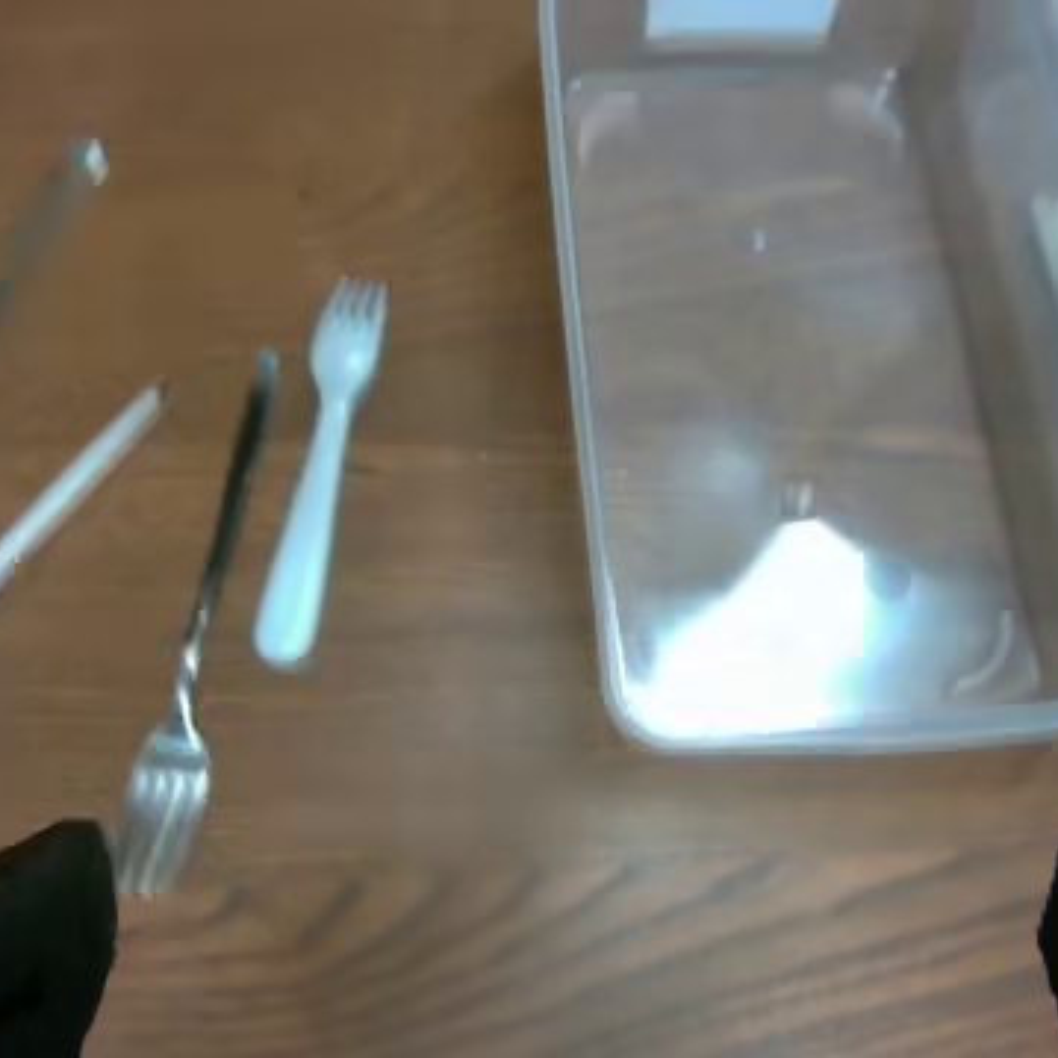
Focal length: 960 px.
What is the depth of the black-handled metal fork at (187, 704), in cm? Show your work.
Actual span ~ 20.2 cm
Endpoints: (145, 893), (265, 355)
Span in pixels = sqrt((265 - 145)**2 + (893 - 355)**2) = 551 px
Distance = focal length * actual span / span in pixels = 960 * 20.2 / 551 = 35.2 cm
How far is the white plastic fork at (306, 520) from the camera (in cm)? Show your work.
Actual span ~ 15.8 cm
Endpoints: (274, 664), (361, 281)
Span in pixels = sqrt((361 - 274)**2 + (664 - 281)**2) = 393 px
Distance = focal length * actual span / span in pixels = 960 * 15.8 / 393 = 38.6 cm
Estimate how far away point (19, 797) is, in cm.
32.5
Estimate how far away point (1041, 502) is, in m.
0.378
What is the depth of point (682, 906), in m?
0.325
